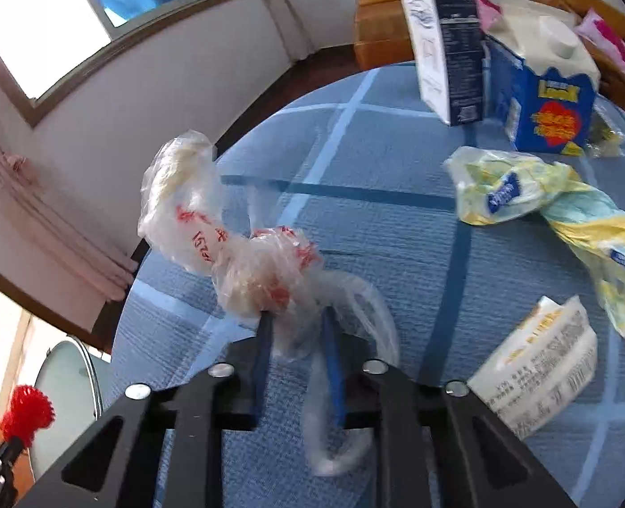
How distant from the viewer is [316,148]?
20.3cm

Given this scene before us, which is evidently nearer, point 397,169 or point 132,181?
point 397,169

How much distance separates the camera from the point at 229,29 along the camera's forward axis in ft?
4.136

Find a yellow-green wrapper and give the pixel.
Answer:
(556, 206)

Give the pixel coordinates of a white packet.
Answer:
(538, 367)

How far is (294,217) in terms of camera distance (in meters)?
0.171

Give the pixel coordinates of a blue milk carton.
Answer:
(543, 90)

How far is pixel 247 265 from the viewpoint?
108 mm

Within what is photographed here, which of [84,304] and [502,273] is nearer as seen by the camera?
[502,273]

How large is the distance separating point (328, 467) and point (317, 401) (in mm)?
31

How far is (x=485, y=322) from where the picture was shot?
0.345 ft

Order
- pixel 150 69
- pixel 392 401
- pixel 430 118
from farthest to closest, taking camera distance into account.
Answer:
pixel 150 69
pixel 430 118
pixel 392 401

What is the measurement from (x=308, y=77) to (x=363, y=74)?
6.711ft

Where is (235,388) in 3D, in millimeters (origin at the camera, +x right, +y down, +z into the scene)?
(-22, 40, 72)

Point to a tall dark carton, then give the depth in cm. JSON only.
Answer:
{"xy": [444, 41], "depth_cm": 12.7}

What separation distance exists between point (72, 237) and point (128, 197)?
1.235 ft

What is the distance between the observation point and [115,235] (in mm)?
982

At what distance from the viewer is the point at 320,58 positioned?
1999mm

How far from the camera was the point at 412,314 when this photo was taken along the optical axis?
0.119 metres

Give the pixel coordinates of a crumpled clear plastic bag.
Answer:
[253, 269]

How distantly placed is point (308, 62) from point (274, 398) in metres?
2.557

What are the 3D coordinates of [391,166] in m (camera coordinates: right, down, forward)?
(0.054, -0.059, 0.175)
